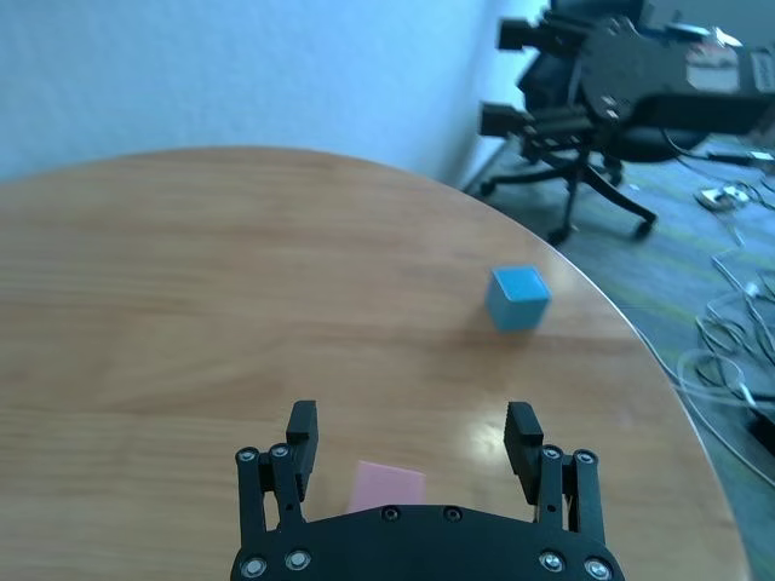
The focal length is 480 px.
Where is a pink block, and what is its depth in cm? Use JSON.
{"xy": [388, 488], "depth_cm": 20.7}
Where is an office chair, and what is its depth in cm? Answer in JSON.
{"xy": [579, 170], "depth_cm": 168.9}
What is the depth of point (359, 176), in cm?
45.0
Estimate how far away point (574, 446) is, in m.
0.261
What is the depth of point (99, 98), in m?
0.462
